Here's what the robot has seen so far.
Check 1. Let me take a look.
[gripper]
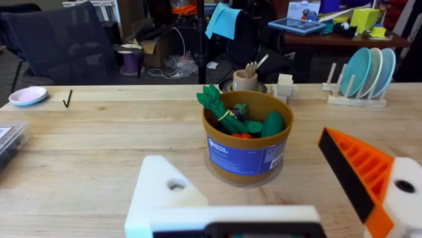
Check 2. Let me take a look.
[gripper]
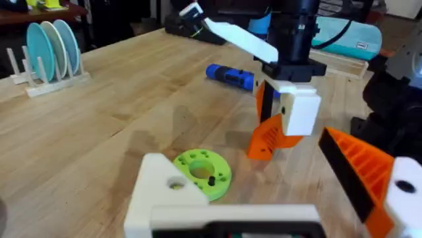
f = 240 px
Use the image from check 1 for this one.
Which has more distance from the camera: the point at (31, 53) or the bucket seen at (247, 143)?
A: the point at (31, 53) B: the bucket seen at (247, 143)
A
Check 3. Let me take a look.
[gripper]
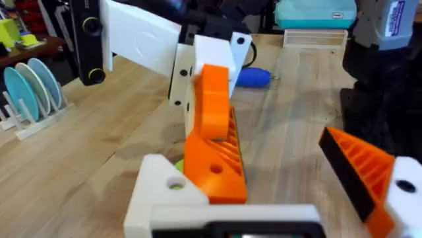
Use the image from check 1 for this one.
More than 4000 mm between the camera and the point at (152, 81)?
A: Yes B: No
B
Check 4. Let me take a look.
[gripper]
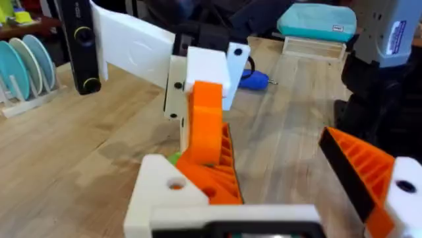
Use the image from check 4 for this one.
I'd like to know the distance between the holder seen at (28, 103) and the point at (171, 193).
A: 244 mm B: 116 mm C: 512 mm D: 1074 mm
C
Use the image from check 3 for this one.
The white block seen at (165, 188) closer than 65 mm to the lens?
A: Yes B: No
B
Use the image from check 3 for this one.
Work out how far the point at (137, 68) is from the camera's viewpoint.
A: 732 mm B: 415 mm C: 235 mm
A
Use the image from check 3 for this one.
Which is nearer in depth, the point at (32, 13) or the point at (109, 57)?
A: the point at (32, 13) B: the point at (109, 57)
B
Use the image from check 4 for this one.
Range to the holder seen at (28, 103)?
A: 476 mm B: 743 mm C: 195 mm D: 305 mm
A
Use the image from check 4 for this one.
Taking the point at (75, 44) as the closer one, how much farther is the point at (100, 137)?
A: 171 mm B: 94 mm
A
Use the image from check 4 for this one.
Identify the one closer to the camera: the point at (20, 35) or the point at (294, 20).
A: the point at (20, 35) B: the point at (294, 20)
B
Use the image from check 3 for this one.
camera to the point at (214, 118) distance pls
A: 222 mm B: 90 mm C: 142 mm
C
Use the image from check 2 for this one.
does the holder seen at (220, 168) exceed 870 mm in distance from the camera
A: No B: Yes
A
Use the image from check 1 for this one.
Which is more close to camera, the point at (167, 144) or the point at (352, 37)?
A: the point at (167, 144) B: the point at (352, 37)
A
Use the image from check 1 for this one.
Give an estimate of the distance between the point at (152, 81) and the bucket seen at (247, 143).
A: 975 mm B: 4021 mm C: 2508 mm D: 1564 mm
C
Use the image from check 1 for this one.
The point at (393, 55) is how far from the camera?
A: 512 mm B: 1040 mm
A
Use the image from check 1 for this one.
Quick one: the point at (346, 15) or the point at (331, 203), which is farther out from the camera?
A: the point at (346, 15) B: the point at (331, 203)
A
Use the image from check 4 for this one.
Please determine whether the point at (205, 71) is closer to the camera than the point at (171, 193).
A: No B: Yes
A
